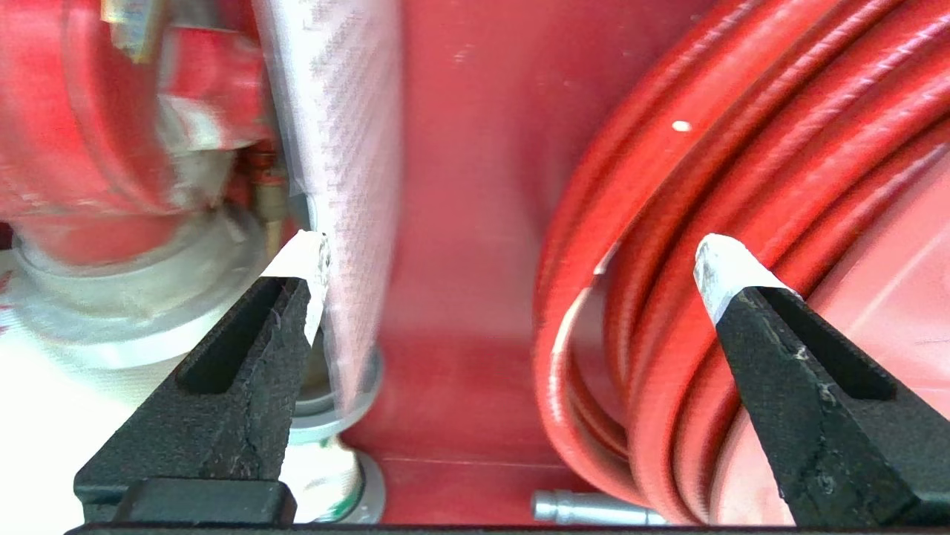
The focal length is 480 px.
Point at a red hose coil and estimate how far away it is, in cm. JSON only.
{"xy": [763, 146], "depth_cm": 17.4}
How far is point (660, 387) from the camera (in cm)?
20.0
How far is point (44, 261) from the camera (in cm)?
18.8
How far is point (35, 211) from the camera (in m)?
0.153
